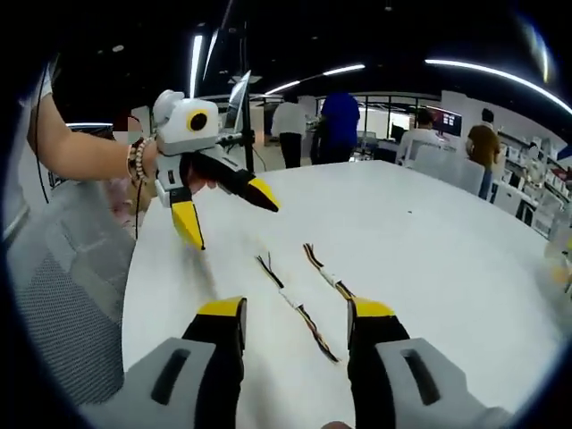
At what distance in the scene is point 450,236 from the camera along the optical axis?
0.304 metres

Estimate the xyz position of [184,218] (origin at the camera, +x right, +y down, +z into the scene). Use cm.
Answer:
(-10.2, 0.1, 15.8)

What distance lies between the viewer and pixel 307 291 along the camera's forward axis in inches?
8.40

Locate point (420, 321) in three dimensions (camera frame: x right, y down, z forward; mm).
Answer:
(147, 119, 156)

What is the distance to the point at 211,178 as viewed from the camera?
223mm

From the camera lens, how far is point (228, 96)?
472.2 cm

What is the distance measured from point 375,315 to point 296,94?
6.871 m

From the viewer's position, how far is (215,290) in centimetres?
21.0

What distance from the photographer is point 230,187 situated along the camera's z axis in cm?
22.2

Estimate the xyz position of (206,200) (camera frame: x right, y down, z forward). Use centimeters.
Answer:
(-23.0, -4.4, 46.6)

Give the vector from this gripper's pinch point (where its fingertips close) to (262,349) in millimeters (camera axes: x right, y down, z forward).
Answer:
(-40, 70, 18)

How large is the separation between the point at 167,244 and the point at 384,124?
21.139 feet

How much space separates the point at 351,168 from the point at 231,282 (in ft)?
2.406

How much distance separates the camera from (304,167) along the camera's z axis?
0.782 meters

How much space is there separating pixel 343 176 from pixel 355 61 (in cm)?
456.6

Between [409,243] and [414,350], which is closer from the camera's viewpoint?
[414,350]

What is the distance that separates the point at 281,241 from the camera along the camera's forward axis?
1.002 ft

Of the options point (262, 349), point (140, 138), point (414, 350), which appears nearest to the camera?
point (414, 350)

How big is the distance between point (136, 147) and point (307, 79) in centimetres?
591.6

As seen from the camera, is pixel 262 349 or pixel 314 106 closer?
pixel 262 349

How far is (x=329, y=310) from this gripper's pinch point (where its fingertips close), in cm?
8.1

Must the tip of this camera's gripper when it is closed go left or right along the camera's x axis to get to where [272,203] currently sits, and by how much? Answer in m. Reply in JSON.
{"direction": "left", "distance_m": 0.035}

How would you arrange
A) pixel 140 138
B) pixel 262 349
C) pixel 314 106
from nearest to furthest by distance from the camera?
pixel 262 349
pixel 140 138
pixel 314 106

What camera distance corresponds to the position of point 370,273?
23.5cm

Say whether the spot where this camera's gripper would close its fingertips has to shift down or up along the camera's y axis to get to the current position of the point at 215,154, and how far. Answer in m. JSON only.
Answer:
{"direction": "up", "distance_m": 0.138}

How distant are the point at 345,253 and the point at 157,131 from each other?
309mm

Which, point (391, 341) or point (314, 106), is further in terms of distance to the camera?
point (314, 106)
